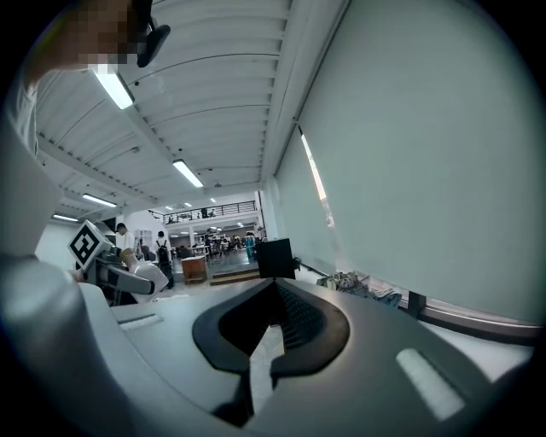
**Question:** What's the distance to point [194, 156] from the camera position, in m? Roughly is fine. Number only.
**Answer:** 2.28

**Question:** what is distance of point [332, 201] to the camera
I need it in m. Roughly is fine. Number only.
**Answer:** 1.23

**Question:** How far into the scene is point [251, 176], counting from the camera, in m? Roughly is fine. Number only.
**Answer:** 3.73

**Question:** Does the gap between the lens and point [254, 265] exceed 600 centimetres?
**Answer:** No.

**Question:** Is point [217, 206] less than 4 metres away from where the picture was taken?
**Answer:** No.

